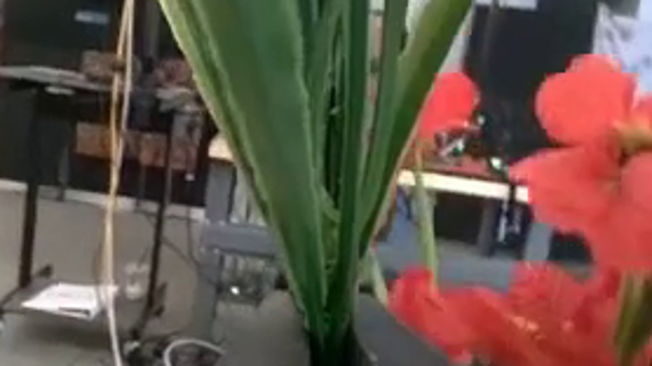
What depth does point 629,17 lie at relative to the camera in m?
3.65

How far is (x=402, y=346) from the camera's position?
0.288ft

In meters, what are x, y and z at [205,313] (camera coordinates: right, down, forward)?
(-0.451, 0.481, 2.769)

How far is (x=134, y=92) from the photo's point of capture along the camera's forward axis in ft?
8.10

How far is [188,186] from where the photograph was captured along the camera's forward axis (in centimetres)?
291.1

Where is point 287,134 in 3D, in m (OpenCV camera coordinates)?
(-0.004, -0.005, 0.083)

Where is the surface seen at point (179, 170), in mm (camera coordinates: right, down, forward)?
(-575, -49, 2918)

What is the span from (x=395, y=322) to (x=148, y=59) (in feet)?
8.25

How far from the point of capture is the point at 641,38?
366.2 centimetres

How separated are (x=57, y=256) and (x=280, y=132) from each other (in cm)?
351.5

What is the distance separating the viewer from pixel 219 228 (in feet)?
8.83

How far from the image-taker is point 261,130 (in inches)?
3.27

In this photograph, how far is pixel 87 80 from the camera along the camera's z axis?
2551 mm

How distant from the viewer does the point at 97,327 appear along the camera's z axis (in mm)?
2853

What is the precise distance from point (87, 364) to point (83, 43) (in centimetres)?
113.7
